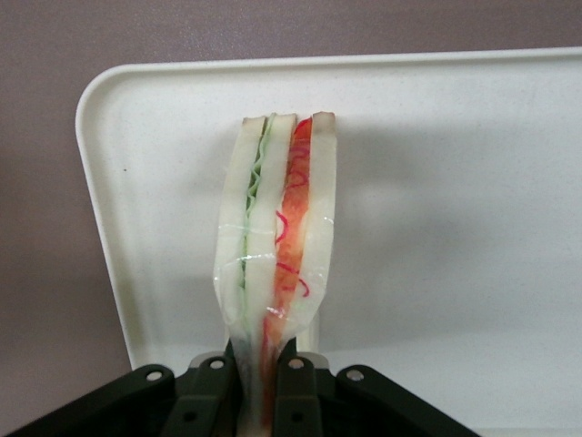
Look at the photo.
Find a cream tray. Give the pixel, then the depth in centimeters.
(455, 182), 19.5 centimeters
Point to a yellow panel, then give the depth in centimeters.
No yellow panel in view.
Give a pixel on a sandwich, and its distance along the optical axis in centimeters.
(275, 236), 13.8 centimeters
Which is closer to the camera if you compare pixel (510, 417) and pixel (140, 111)?
pixel (140, 111)
